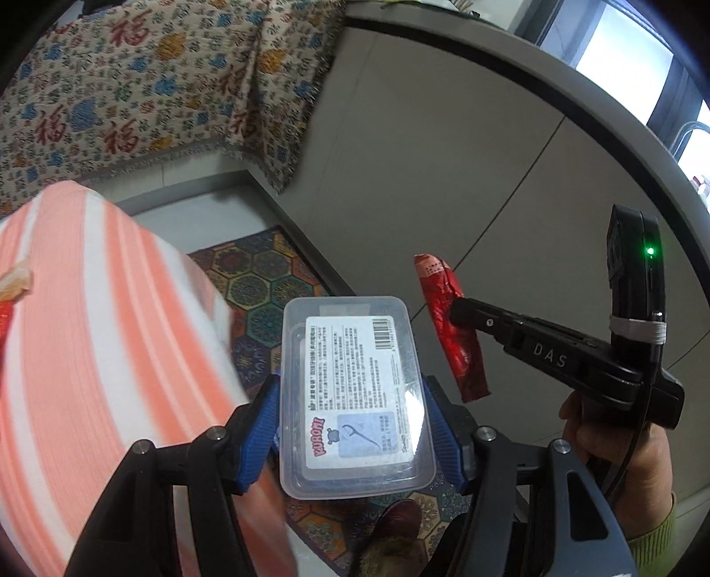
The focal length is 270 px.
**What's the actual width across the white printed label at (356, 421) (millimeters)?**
about 39 mm

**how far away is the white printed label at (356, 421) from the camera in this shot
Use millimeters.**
about 95 mm

